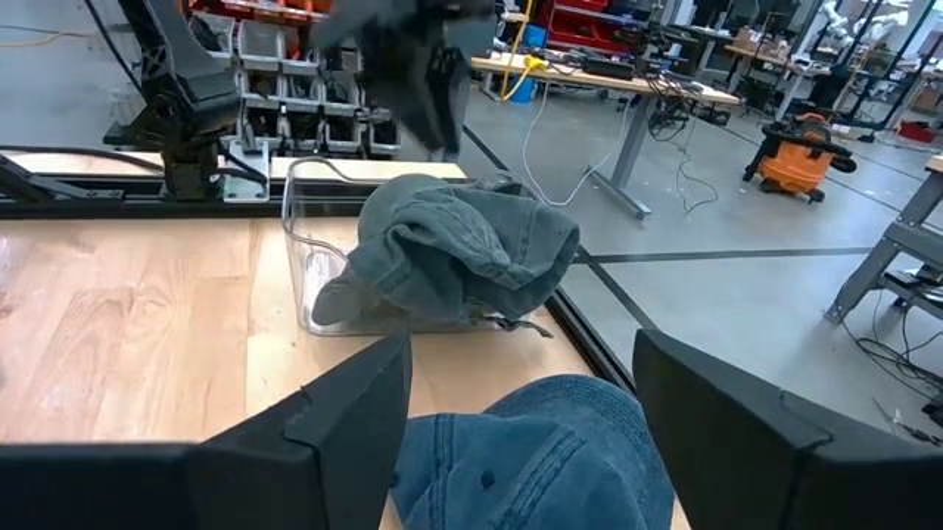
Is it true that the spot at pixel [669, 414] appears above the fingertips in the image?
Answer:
No.
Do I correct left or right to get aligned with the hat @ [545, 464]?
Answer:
The answer is right.
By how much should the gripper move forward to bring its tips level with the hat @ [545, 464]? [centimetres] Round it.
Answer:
The hat @ [545, 464]: 13 centimetres.
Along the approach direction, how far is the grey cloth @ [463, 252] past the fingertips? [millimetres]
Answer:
Close to 261 millimetres.
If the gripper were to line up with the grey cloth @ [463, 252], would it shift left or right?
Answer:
From what I can see, left.
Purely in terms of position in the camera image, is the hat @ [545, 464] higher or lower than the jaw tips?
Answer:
The hat @ [545, 464] is lower in the camera image.
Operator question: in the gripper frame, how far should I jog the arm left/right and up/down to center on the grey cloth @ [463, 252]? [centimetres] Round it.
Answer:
Move 2 centimetres left and 7 centimetres down.
